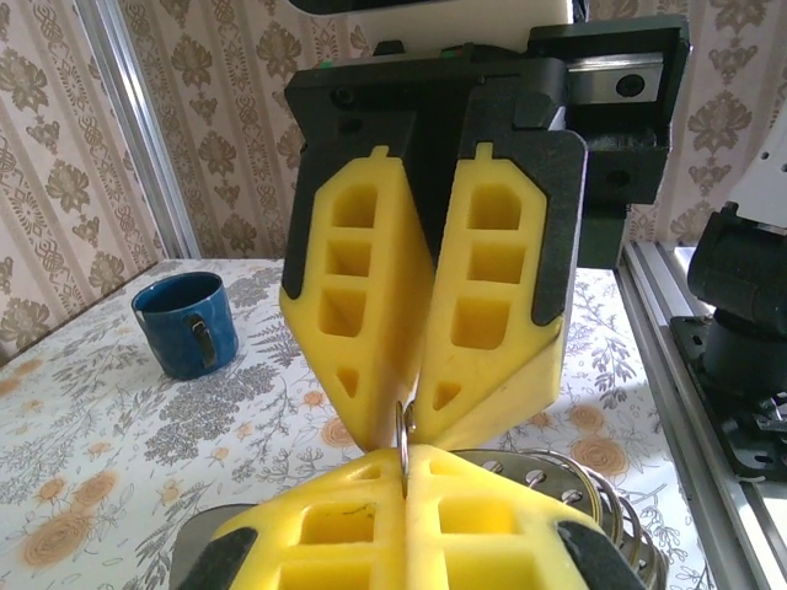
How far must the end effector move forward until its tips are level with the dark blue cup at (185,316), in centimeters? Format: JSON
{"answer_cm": 33.0}

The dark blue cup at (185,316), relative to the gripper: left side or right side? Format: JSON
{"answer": "left"}

